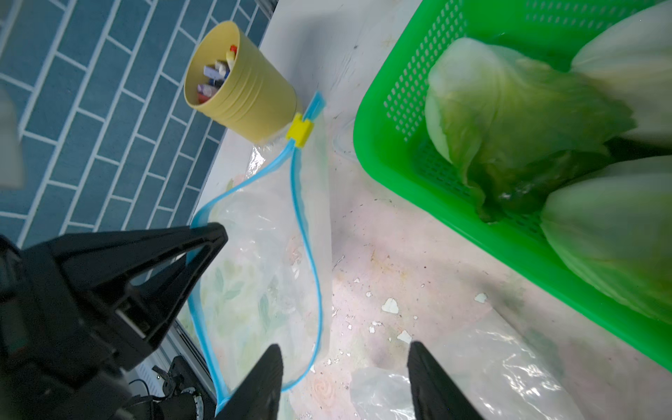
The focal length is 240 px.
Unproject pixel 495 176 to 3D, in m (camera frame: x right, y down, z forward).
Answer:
(0.122, -0.030, 0.185)

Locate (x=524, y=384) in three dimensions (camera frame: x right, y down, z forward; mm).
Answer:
(175, 146, 222)

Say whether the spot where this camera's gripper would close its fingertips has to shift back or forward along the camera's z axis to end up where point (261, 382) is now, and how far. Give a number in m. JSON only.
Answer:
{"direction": "back", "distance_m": 0.022}

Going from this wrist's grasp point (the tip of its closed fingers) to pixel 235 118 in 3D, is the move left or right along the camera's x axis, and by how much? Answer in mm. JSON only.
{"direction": "left", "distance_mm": 142}

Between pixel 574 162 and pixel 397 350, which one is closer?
pixel 574 162

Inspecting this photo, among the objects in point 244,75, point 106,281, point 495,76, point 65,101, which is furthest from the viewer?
point 65,101

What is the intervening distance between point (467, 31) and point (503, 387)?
367 millimetres

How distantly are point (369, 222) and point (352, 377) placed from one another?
0.184 metres

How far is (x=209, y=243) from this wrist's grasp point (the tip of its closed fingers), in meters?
0.112

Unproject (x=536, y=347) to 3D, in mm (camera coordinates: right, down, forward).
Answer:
(188, 115, 224)

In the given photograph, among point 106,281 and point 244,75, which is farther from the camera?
point 244,75

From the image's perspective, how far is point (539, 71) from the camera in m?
0.191

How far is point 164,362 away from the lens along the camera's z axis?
475mm

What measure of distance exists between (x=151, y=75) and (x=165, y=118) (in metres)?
0.074

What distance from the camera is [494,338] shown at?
9.44 inches

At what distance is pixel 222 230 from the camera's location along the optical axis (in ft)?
0.529

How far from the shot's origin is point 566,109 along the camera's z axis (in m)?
0.169

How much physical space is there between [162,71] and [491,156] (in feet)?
1.964

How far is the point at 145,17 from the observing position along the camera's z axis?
1.412ft

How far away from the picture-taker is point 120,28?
1.345 ft

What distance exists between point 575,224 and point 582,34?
0.704 ft

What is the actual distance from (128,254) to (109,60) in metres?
0.492

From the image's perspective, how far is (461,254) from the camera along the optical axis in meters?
0.270

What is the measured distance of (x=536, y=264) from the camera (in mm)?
162

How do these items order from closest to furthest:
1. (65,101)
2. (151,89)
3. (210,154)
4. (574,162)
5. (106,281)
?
1. (106,281)
2. (574,162)
3. (65,101)
4. (151,89)
5. (210,154)

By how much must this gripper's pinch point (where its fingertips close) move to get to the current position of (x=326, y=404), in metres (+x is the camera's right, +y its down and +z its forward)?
(-0.017, 0.177, 0.213)
